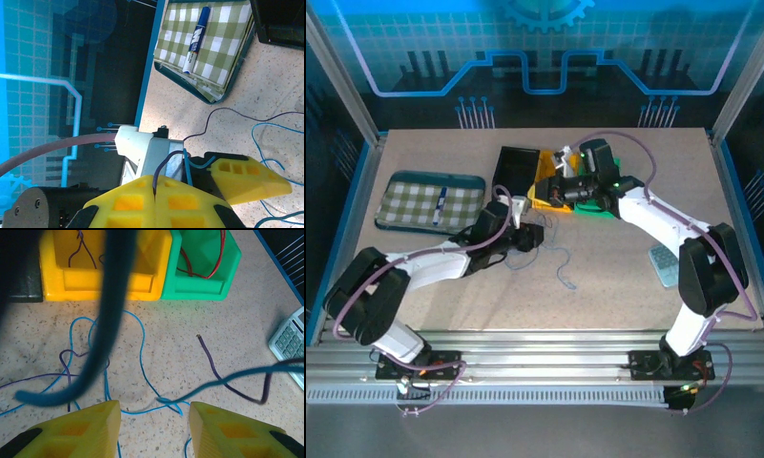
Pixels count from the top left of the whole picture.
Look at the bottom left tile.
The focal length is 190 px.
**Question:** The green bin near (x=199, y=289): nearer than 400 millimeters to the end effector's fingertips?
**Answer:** Yep.

